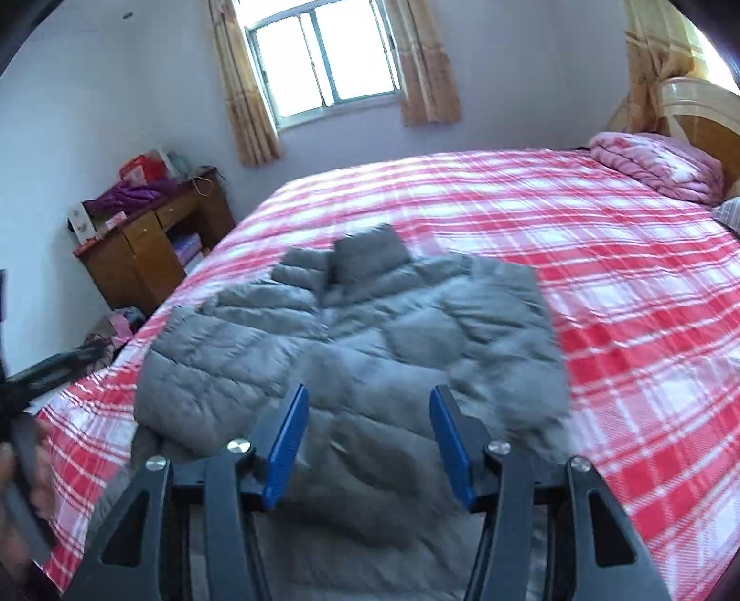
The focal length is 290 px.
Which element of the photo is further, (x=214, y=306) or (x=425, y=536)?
(x=214, y=306)

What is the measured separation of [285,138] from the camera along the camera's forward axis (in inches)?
74.77

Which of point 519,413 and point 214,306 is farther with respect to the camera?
point 214,306

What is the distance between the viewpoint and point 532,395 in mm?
184

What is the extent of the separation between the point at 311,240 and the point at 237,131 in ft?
6.092

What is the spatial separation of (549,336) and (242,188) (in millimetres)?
2441

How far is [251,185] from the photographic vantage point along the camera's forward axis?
2.110 metres

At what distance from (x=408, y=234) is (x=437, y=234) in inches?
2.16

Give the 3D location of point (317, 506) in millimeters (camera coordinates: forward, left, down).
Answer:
(158, 34, 137)

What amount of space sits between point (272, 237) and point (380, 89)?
5.822 feet

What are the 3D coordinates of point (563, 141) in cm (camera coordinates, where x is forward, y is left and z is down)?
(164.6, -148.5, -125.1)

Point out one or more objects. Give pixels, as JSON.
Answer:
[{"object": "folded pink quilt", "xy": [656, 167]}, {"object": "headboard", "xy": [708, 120]}]

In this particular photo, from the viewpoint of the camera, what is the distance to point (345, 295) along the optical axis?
0.380 metres

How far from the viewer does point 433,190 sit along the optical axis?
0.723 meters

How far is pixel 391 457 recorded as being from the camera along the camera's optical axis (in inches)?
6.71

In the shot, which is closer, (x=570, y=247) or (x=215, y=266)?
(x=570, y=247)

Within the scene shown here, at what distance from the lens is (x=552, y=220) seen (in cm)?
47.6

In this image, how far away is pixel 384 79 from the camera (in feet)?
5.533
